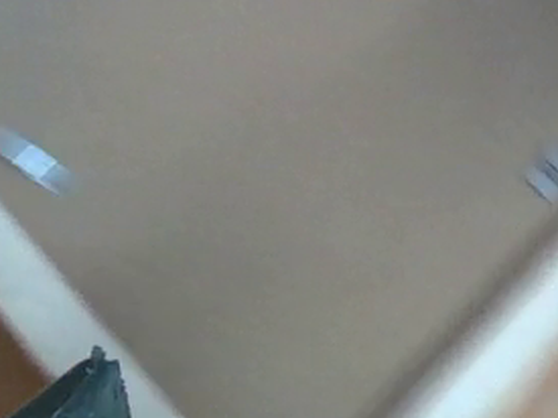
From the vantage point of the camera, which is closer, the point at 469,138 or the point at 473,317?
the point at 473,317

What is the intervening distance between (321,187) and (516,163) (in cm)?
6.3

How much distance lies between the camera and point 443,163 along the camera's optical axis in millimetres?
250

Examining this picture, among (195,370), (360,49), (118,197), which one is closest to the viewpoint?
(195,370)

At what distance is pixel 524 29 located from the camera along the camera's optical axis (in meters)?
0.272

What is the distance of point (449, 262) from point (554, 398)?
0.251ft

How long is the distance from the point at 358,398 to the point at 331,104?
95mm

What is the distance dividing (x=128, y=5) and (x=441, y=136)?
0.116m

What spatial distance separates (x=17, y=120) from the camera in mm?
252

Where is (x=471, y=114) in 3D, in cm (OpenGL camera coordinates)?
(6.4, 3.1, -25.8)

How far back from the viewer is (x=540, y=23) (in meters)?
0.273

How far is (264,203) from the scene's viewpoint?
24.3cm

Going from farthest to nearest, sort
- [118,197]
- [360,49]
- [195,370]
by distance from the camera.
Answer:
[360,49]
[118,197]
[195,370]

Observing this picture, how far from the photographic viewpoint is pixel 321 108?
0.259m

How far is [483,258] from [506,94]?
6.2 centimetres

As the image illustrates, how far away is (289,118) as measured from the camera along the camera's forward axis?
25.7 cm

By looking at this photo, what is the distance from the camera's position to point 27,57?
0.860 ft

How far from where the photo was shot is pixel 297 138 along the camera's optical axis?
0.833 ft

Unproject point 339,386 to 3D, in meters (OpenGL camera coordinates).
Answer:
(0.017, -0.047, -0.217)

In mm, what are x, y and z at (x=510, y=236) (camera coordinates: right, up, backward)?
(70, -8, -237)

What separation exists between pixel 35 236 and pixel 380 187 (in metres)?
0.103

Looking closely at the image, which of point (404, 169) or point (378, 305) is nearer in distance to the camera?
point (378, 305)

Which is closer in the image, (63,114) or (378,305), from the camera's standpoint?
(378,305)
